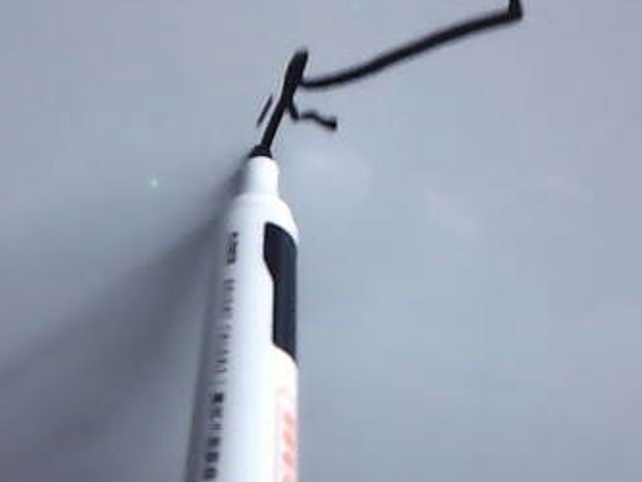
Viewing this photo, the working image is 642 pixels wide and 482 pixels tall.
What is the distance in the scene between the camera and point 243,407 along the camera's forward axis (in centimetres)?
12.0

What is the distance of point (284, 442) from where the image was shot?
4.73 inches

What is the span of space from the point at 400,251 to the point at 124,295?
64mm

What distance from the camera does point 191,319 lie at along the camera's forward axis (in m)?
0.194

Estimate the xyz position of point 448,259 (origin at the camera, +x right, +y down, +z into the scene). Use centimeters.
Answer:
(2.5, 0.4, 17.4)

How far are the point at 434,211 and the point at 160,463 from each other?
0.293 feet

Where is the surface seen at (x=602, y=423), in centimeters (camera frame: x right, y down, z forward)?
(5.6, 3.6, 17.4)

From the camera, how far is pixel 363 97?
6.69 inches

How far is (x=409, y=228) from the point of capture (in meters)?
0.175

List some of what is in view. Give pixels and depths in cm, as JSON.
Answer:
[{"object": "marker pen", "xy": [247, 425], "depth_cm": 11.8}]

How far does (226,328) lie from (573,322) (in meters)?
0.074

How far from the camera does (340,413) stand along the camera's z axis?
18.9 centimetres

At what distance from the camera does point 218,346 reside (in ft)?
0.426

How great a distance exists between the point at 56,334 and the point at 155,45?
7.2cm

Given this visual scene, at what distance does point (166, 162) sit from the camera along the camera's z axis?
0.185 m
